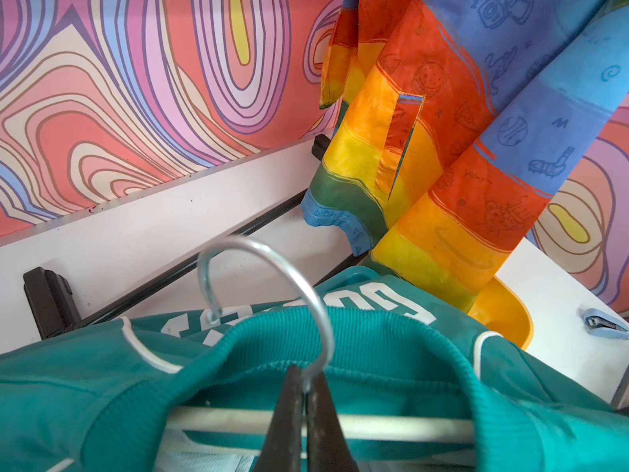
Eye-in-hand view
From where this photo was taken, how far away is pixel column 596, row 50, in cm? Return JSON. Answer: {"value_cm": 15.7}
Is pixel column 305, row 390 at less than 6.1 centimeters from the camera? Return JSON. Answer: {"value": false}
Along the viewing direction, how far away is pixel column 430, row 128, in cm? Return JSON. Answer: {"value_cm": 27.2}
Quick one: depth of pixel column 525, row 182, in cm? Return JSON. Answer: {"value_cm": 20.9}
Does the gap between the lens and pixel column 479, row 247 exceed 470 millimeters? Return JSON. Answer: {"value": false}
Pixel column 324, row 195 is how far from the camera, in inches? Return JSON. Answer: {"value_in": 14.8}
